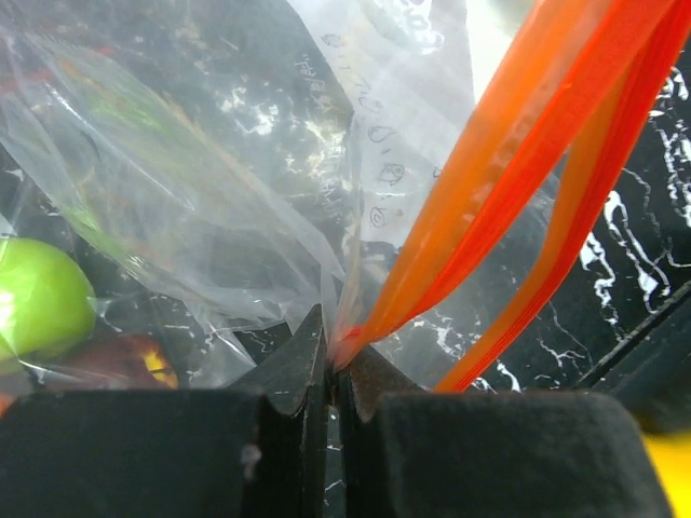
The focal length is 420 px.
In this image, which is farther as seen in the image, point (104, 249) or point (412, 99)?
point (412, 99)

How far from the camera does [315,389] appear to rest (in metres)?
0.08

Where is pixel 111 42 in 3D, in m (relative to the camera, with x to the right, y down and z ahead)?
(-0.156, -0.152, 0.289)

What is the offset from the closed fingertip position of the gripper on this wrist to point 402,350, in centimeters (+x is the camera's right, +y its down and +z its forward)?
(5.1, 4.8, 17.3)

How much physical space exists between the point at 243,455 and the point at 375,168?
306mm

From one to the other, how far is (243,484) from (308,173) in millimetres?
290

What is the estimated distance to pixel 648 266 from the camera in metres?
0.35

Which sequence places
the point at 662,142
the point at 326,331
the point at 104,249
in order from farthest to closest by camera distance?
the point at 662,142, the point at 104,249, the point at 326,331

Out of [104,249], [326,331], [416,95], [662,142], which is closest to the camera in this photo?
[326,331]

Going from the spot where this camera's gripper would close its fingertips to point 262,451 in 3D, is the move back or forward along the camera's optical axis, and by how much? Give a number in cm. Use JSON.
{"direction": "back", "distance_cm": 10.7}

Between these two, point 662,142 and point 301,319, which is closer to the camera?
point 301,319

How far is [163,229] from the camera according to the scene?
28.9 cm

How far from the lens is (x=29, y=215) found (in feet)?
0.92

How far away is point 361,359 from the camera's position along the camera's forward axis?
0.10 metres

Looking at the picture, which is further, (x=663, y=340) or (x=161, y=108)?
(x=663, y=340)

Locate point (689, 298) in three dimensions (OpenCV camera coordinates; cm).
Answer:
(30.4, 3.1, 36.1)

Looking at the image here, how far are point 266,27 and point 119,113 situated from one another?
0.395ft

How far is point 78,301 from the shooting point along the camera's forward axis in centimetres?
24.5

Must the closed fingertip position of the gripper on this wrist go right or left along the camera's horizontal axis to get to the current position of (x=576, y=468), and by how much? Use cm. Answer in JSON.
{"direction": "right", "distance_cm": 1.9}

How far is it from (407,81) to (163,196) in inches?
7.85

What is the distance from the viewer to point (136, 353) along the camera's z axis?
273 millimetres

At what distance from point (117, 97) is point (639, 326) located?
1.456 feet

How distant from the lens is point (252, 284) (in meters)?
0.30

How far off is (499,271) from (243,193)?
205 mm

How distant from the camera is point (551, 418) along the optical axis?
32mm

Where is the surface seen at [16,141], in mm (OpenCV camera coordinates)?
(-215, -80, 280)

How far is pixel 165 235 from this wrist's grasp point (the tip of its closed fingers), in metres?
0.18
